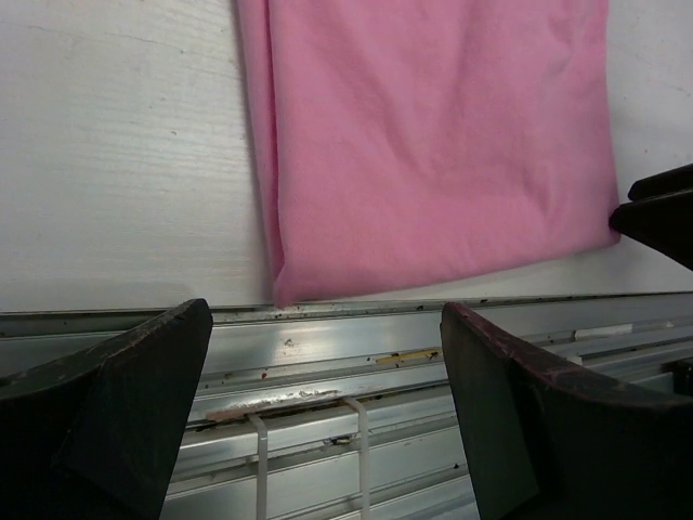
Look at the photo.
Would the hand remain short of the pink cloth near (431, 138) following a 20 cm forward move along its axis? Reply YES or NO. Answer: NO.
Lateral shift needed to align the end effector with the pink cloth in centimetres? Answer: 4.8 cm right.
